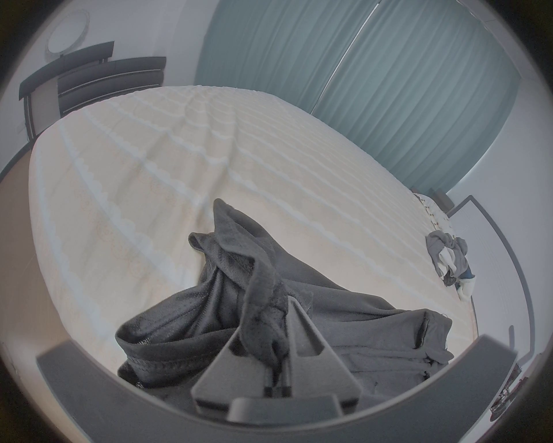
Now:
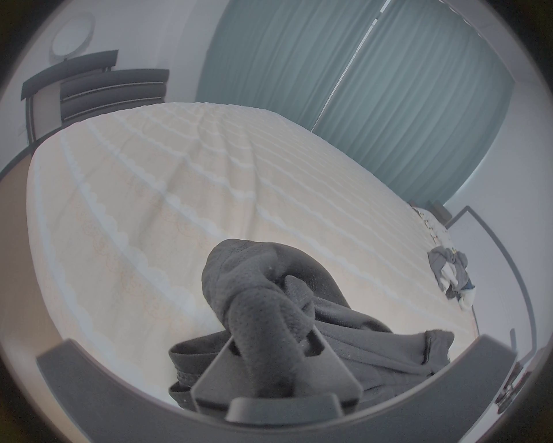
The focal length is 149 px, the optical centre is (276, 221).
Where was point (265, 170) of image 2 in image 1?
[246, 142]
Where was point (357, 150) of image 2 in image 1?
[357, 134]
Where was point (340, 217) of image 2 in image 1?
[323, 188]
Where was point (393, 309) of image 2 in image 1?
[376, 285]
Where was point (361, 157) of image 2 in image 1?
[361, 141]
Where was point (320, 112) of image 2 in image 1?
[319, 94]
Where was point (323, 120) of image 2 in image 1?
[322, 103]
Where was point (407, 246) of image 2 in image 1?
[401, 226]
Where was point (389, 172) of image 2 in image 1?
[390, 157]
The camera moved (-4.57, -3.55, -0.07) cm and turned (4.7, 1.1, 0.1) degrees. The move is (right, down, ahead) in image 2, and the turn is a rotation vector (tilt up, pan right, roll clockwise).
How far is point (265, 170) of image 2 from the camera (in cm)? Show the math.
In image 1: (246, 142)
Lens distortion: too large to triangulate
Depth by eye ≈ 30.0 cm
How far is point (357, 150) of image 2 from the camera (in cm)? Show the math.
In image 1: (357, 134)
Lens distortion: too large to triangulate
Depth by eye ≈ 129.9 cm
